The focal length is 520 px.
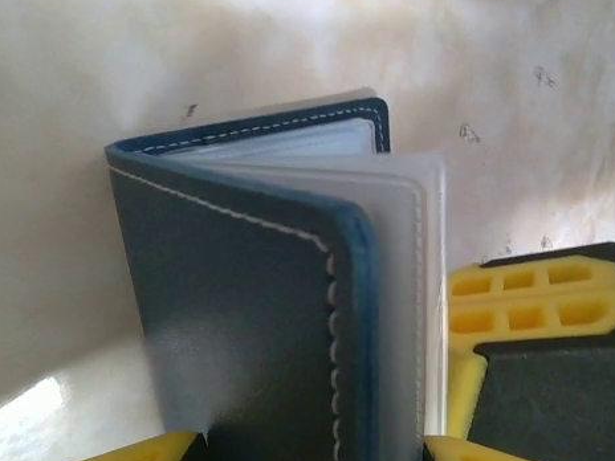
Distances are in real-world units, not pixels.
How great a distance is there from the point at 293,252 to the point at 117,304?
68mm

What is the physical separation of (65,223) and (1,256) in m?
0.013

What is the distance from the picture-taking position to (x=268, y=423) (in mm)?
78

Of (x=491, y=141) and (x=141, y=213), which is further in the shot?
(x=491, y=141)

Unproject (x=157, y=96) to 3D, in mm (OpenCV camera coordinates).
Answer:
(-33, -29, 115)

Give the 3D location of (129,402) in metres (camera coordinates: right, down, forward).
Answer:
(-0.042, 0.041, 0.120)

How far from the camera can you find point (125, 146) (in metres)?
0.110

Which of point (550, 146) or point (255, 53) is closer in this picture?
point (255, 53)

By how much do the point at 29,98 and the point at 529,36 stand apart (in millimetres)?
176

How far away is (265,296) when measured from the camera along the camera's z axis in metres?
0.071

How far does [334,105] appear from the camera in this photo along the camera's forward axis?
14.1 centimetres

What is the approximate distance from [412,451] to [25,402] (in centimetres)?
8.0

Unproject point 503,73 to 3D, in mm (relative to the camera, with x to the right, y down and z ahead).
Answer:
(71, -57, 194)

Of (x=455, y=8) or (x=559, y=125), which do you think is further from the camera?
(x=559, y=125)

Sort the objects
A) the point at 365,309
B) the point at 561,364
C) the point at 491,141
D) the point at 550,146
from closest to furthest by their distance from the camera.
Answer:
the point at 365,309
the point at 561,364
the point at 491,141
the point at 550,146

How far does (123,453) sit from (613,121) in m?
0.268

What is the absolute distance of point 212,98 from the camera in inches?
4.85

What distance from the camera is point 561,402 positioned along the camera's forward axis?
103 mm

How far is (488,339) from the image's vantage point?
112 mm

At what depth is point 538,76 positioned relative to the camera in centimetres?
20.9

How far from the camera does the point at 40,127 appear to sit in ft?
0.333

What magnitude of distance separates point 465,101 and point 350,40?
0.056 metres

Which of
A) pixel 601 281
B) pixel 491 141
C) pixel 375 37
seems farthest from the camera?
pixel 491 141
